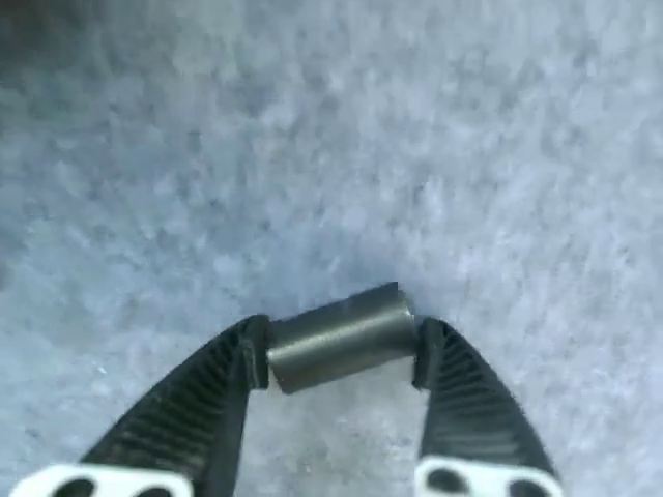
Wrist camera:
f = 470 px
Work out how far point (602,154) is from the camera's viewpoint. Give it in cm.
10.6 cm
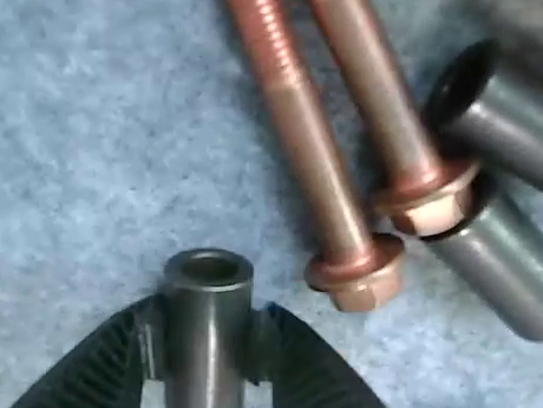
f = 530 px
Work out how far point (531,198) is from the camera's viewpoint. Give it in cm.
12.1 cm
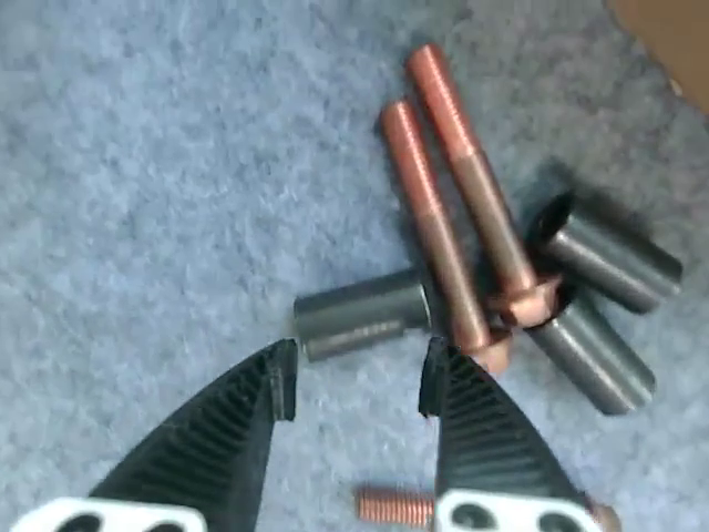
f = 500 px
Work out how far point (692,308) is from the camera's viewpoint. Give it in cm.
14.2 cm
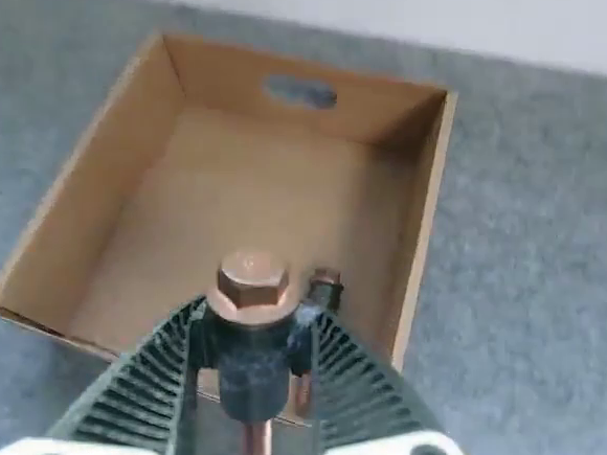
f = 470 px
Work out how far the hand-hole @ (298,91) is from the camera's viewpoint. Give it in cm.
36.4 cm
